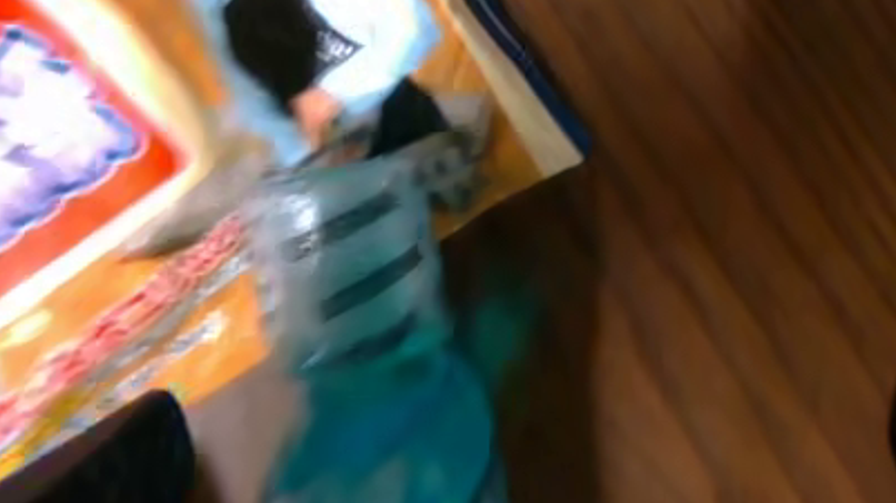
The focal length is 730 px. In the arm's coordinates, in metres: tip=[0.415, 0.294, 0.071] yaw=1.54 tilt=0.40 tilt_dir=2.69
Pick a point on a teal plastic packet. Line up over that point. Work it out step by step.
Teal plastic packet: at (398, 385)
Where the gripper would land: (465, 304)
Error right in the picture ≈ -0.015 m
Error up in the picture ≈ -0.006 m
Picture right, in the arm's axes = (cos(yaw), sin(yaw)) = (cos(1.54), sin(1.54)) = (0.031, 1.000)
Picture up, in the arm's axes = (-sin(yaw), cos(yaw)) = (-1.000, 0.031)
Move = error right × picture right + error up × picture up = -0.015 × (0.031, 1.000) + (-0.006) × (-1.000, 0.031) = (0.006, -0.015) m
Target = tip + move = (0.415, 0.294) + (0.006, -0.015) = (0.421, 0.279) m
Length of the move = √(0.006² + (-0.015)²) = 0.016 m
Already lined up (within 0.02 m)? 0.016 < 0.02, so yes
